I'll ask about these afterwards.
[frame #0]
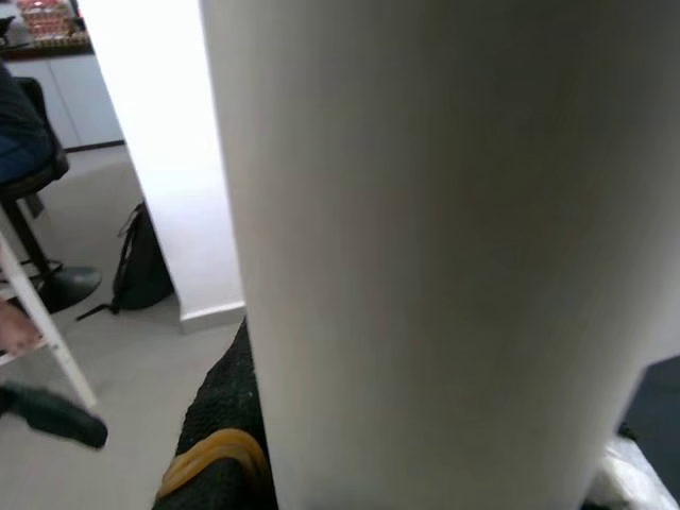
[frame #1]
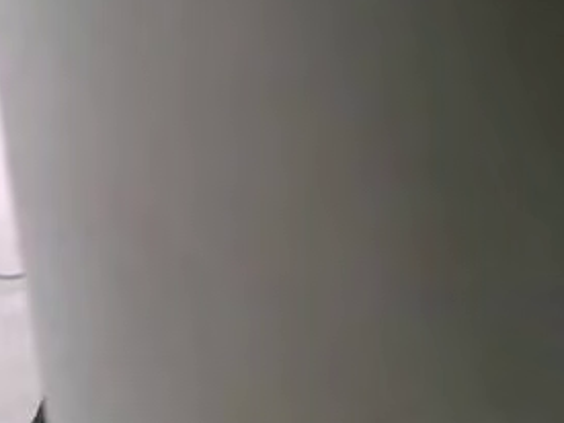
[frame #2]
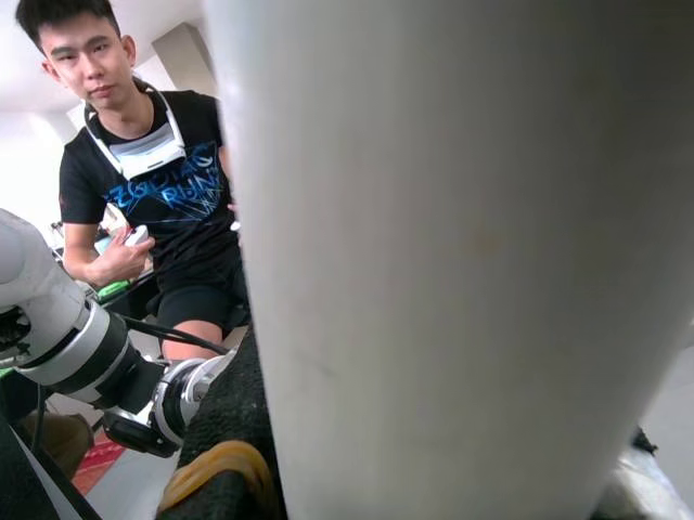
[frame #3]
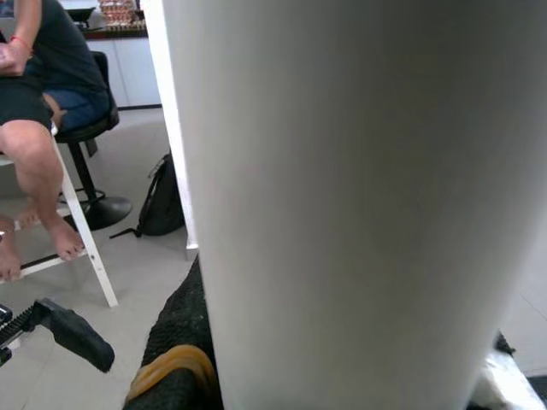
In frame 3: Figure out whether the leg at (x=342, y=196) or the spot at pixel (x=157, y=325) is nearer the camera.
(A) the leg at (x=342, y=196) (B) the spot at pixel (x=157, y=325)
A
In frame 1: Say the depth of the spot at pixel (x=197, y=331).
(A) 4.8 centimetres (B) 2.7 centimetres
A
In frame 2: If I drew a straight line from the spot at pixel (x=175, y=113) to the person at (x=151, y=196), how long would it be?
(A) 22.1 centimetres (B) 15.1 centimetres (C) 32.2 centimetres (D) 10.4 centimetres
A
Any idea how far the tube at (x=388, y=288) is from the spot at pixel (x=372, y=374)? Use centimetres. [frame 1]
0.5 centimetres
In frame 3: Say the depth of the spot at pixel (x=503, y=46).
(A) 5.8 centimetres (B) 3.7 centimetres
B
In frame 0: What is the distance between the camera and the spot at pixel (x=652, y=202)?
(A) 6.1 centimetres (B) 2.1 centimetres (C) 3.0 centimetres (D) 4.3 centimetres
D
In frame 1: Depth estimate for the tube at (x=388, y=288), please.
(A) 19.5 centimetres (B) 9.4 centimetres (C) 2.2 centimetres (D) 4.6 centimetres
D
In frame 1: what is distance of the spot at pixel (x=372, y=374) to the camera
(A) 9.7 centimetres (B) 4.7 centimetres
B
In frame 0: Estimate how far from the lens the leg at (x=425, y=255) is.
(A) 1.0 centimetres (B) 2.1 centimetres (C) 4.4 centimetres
C
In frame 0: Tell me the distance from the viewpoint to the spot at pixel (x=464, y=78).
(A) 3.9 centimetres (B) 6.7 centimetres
A
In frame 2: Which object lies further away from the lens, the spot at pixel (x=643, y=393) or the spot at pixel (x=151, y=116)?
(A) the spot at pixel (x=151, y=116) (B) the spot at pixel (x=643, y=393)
A
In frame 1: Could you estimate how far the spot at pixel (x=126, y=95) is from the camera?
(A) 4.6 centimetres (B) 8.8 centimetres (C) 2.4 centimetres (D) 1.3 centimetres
A
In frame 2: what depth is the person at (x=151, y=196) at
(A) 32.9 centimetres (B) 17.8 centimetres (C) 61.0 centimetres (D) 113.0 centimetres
D
